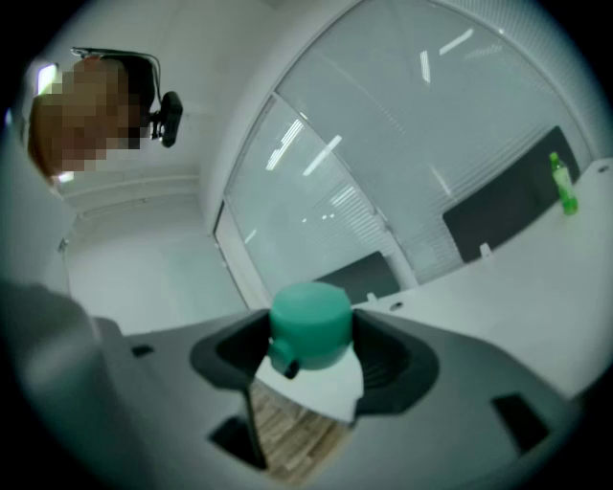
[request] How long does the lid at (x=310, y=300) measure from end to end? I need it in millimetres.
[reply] 57 mm
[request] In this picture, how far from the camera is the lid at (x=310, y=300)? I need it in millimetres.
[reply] 100 mm
